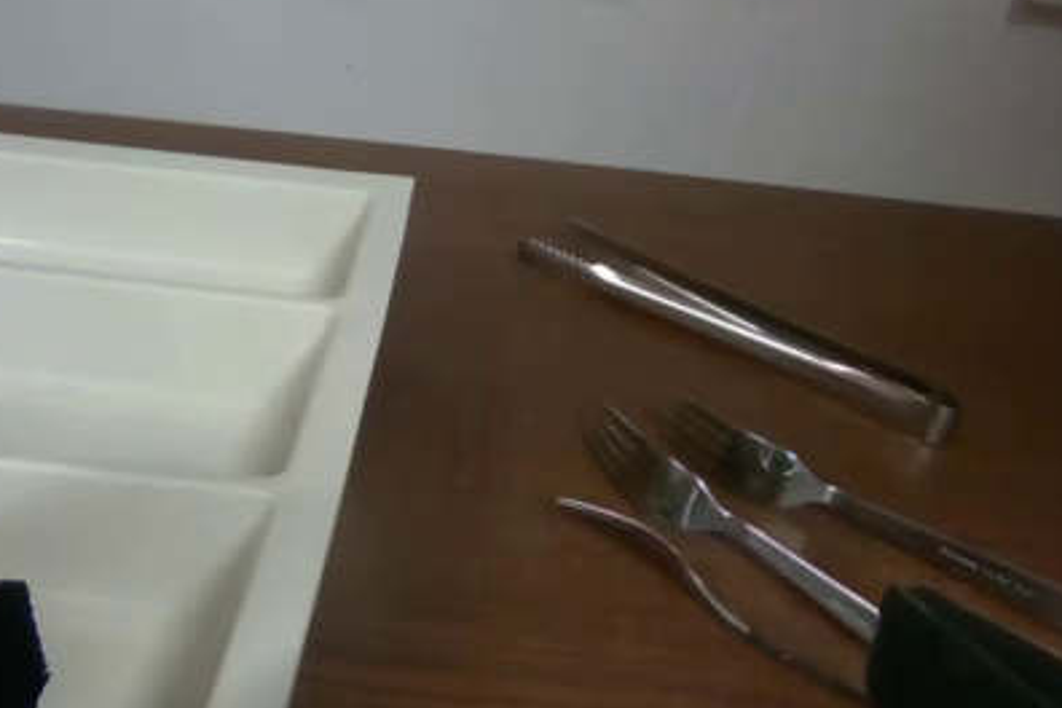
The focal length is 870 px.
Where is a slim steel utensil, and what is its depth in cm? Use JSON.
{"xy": [628, 274], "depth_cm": 46.9}
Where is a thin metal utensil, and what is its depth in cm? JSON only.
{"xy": [604, 516], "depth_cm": 32.6}
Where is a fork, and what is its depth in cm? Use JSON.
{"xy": [760, 470], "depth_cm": 34.3}
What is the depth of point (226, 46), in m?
0.586
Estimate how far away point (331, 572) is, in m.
0.294
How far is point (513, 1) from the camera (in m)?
0.561
